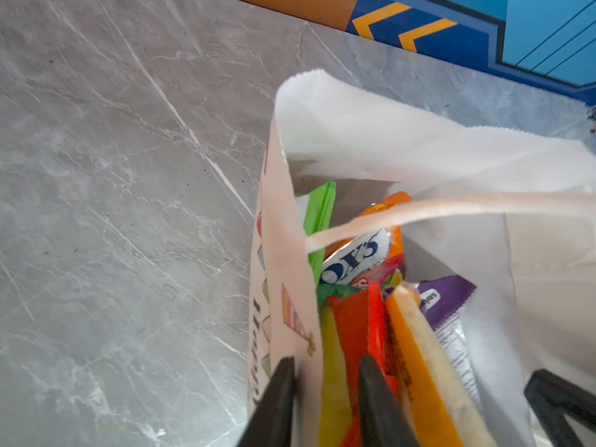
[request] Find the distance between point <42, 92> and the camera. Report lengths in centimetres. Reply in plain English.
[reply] Its depth is about 34.3cm.
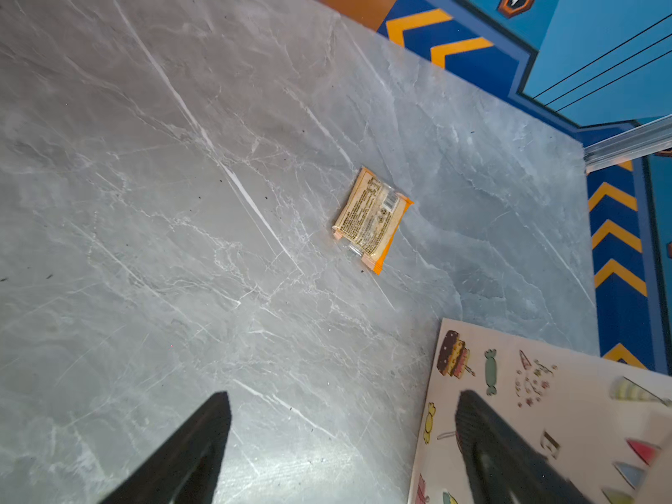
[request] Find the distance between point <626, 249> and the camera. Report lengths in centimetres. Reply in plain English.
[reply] Its depth is about 57.5cm.
